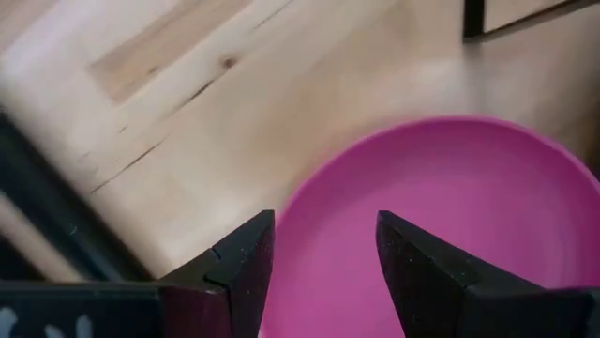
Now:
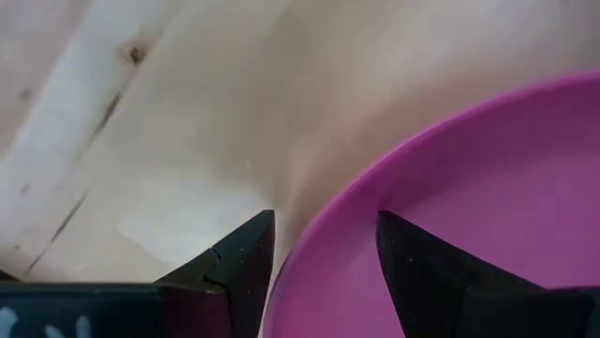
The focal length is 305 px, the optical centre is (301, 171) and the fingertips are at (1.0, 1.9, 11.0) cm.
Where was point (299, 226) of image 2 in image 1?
[285, 200]
